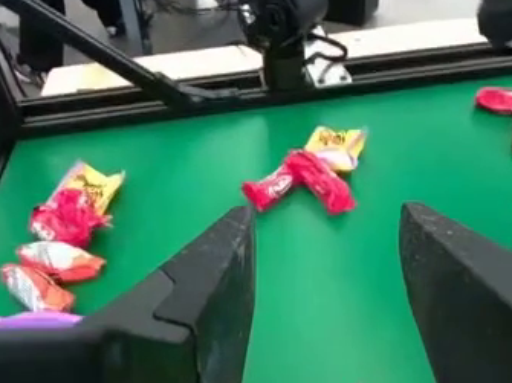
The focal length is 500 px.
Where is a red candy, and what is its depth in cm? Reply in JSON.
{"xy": [311, 168], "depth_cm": 51.6}
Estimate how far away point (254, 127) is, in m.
0.622
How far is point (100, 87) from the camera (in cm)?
70.9
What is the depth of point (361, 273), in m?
0.439
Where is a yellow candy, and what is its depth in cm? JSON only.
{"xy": [333, 145], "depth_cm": 55.5}
